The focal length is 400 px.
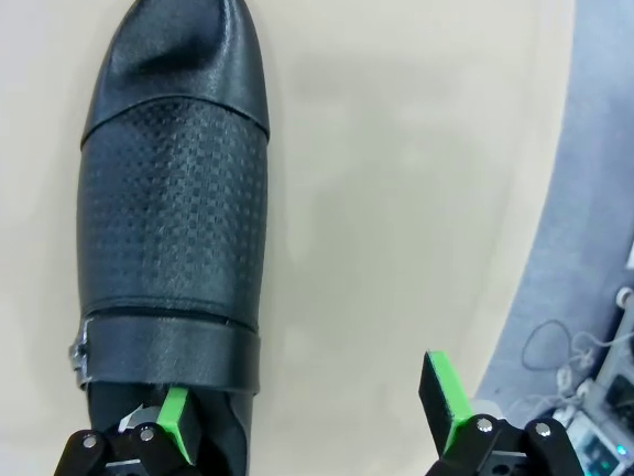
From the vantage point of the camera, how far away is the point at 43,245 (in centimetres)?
18.1

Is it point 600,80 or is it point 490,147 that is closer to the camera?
point 490,147

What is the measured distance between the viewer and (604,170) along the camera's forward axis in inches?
49.47

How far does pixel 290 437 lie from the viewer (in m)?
0.244

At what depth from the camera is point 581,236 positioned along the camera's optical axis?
1332 mm

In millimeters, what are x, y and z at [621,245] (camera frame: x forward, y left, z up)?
(1378, -1324, -20)

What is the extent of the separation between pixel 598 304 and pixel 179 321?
1.875 metres

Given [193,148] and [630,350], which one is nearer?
[193,148]

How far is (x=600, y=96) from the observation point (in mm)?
1158

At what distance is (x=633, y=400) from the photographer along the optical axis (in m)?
1.307

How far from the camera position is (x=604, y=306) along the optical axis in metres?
1.460

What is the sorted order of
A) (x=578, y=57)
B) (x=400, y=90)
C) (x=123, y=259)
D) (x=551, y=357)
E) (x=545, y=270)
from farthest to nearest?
(x=551, y=357), (x=545, y=270), (x=578, y=57), (x=400, y=90), (x=123, y=259)

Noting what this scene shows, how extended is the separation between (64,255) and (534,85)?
0.279 metres

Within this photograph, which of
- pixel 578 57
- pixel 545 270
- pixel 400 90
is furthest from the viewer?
pixel 545 270

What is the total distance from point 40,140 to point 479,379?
1.014 ft

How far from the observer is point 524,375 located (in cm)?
149.3

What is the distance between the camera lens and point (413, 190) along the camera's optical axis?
0.204m

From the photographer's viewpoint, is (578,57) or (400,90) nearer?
(400,90)

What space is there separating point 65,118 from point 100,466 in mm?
162

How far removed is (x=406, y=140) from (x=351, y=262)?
70mm

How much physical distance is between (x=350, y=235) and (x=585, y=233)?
5.019 ft

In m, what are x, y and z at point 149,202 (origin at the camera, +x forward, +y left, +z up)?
(0.129, 0.058, 0.013)

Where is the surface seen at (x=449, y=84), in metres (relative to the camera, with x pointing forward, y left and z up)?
(0.189, -0.069, 0.080)
